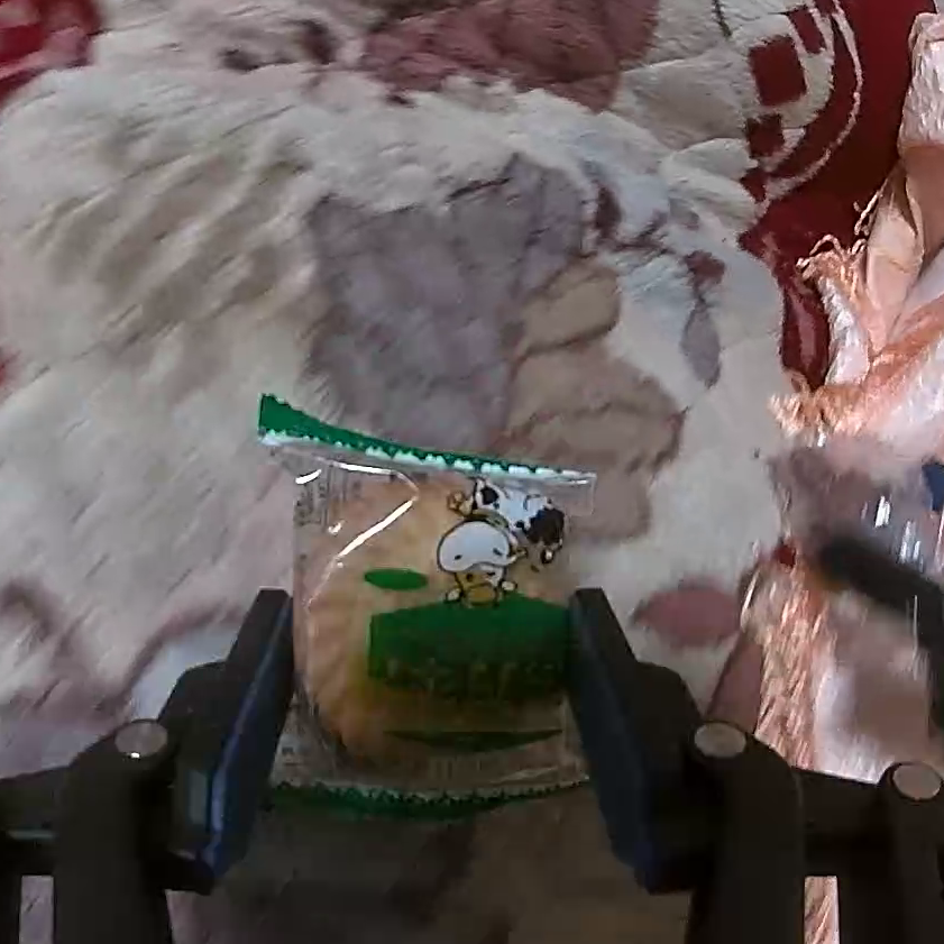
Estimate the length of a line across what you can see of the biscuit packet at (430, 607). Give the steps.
Real size ≈ 4.6 cm
Opposite edges: (294, 603), (566, 612)
Size in the image = √((566 − 294)² + (612 − 603)²) = 272 px
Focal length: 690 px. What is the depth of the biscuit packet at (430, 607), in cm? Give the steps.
Distance = focal length × real size / size in the image = 690 × 4.6 / 272 = 11.7 cm
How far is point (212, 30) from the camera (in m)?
0.218
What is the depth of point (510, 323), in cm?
19.9
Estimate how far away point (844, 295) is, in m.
0.284
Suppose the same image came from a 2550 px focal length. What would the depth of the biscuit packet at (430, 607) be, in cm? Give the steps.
Distance = focal length × real size / size in the image = 2550 × 4.6 / 272 = 43.1 cm
